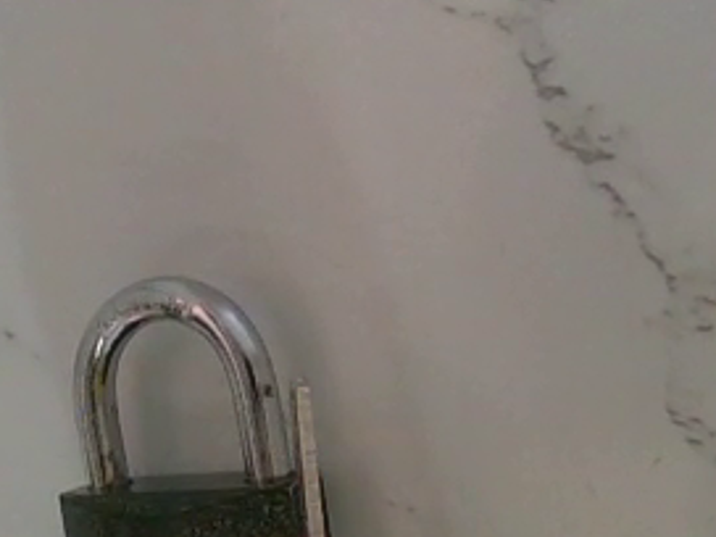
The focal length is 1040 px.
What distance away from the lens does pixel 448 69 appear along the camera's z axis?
0.105 m

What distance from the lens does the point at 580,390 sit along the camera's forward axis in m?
0.101

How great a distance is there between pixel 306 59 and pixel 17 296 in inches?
2.00

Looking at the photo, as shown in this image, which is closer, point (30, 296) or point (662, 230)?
point (662, 230)

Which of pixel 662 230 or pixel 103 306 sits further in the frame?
pixel 103 306

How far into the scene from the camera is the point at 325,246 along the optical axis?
113 mm

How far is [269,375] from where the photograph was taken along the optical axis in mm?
110

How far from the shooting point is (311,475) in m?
0.109

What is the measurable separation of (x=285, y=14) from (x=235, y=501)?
0.172 ft

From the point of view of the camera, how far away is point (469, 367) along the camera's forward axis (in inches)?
4.17

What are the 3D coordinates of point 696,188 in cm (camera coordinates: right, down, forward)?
(3.1, -0.7, 9.5)

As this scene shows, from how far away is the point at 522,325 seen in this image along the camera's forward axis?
0.103 metres

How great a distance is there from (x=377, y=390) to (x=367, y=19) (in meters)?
0.039

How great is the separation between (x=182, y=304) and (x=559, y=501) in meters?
0.044

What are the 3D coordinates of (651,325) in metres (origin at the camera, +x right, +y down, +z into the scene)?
(0.027, 0.005, 0.098)

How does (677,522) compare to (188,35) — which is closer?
(677,522)

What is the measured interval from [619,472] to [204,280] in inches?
2.00

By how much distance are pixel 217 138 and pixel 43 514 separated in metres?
0.055

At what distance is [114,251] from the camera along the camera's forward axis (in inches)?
4.94

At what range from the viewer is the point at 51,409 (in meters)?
0.131

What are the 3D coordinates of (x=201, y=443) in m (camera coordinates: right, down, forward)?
(-0.018, 0.021, 0.121)
